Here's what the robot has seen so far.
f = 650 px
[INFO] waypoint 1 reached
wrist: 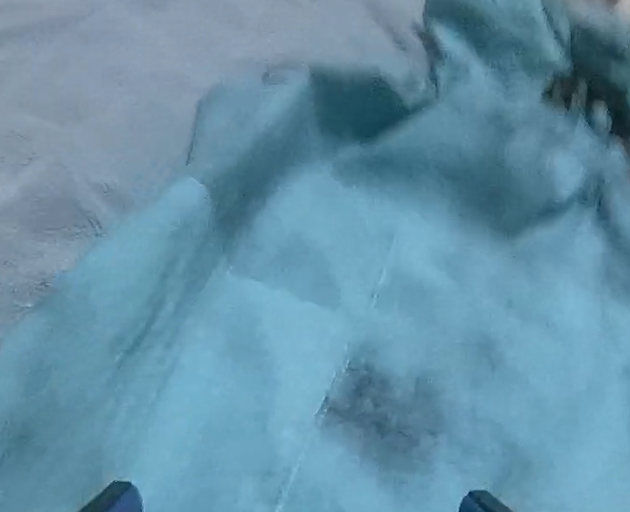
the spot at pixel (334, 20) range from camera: 0.552 metres
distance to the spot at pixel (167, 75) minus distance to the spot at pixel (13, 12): -0.068 metres
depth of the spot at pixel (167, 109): 0.329 metres
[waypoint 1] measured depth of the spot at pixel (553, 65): 0.444 metres
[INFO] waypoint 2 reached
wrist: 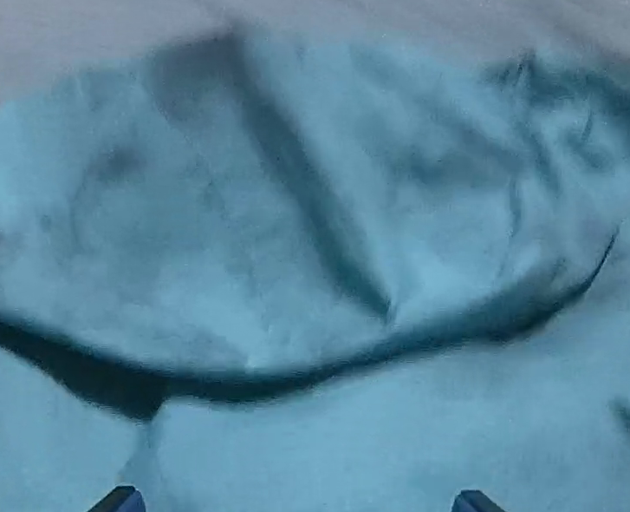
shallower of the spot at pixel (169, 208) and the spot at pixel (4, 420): The spot at pixel (4, 420)
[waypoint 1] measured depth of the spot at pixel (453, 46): 0.478 metres
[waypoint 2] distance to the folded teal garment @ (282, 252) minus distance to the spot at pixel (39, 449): 0.101 metres
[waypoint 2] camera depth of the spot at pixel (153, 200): 0.311 metres
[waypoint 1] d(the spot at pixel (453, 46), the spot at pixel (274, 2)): 0.186 metres
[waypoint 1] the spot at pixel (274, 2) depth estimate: 0.570 metres
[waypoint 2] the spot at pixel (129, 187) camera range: 0.312 metres
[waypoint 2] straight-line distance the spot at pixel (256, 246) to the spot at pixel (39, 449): 0.143 metres
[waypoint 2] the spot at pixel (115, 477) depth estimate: 0.196 metres
